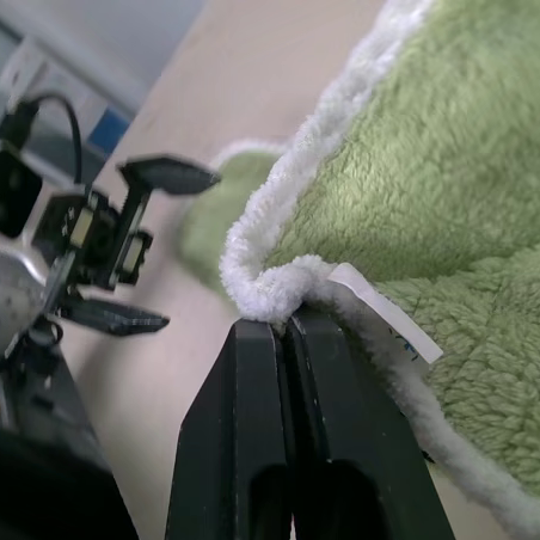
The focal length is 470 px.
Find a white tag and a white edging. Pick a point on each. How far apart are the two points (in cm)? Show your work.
White tag: pixel (345, 274), depth: about 8.5 cm
White edging: pixel (265, 295), depth: about 8.2 cm
Difference across the image: about 1.5 cm
Depth difference = 8.5 - 8.2 = 0.3 cm
Distance = sqrt(difference across the image^2 + depth difference^2) = sqrt(1.5^2 + 0.3^2) = 1.5 cm
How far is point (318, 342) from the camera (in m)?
0.071
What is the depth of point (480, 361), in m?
0.086
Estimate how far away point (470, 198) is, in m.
0.096
